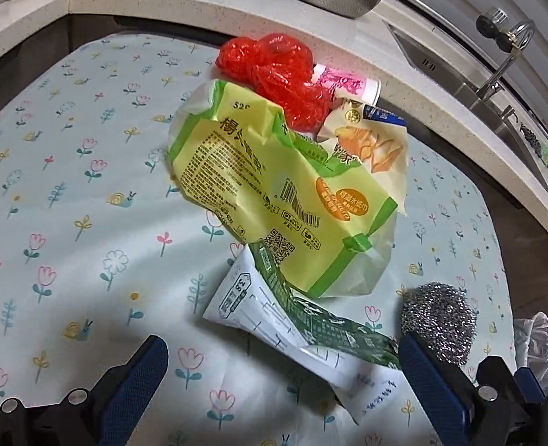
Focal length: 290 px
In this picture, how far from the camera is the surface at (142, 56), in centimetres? That's 29.6 cm.
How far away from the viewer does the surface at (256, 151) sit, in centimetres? It's 17.0 cm away.
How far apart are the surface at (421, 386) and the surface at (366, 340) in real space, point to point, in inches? Estimated: 2.5 in.
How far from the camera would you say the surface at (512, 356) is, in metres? It's about 0.227 m away.
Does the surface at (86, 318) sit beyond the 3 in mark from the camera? Yes.
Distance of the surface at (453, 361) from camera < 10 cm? No.
